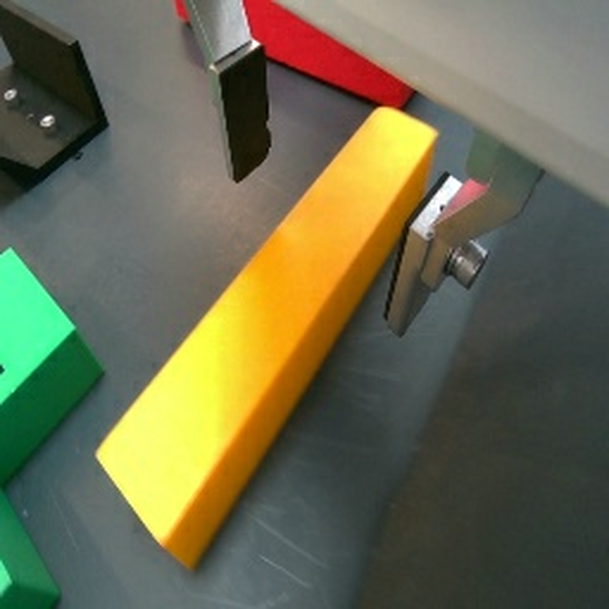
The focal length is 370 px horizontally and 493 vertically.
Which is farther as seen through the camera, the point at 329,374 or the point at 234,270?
the point at 234,270

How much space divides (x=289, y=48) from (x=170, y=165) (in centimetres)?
12.2

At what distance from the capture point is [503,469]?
0.120m

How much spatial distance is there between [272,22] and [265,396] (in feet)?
0.813

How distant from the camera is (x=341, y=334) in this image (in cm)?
19.1

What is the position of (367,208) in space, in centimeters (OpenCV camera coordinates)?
(3.4, -3.5, 17.9)

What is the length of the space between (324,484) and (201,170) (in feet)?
0.580

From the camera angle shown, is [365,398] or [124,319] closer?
[365,398]

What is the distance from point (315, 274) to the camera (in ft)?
0.531

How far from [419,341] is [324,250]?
0.204 ft

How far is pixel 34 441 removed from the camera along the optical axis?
167mm

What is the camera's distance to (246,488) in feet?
0.518

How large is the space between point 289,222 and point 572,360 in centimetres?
11.9

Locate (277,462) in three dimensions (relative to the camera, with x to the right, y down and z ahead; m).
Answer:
(-0.009, 0.052, 0.163)

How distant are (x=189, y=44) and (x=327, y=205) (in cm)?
23.8

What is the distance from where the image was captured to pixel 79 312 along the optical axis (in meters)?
0.203

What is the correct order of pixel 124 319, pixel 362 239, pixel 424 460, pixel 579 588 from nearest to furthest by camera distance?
pixel 579 588
pixel 424 460
pixel 362 239
pixel 124 319

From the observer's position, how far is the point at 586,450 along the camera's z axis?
10.5 cm

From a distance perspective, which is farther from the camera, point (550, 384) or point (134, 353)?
point (134, 353)

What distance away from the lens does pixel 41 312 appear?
166 mm

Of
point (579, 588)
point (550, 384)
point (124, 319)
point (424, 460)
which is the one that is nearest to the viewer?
point (579, 588)

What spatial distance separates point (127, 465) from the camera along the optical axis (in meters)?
0.127

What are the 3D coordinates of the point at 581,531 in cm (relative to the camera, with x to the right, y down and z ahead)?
(7.3, 4.4, 9.5)
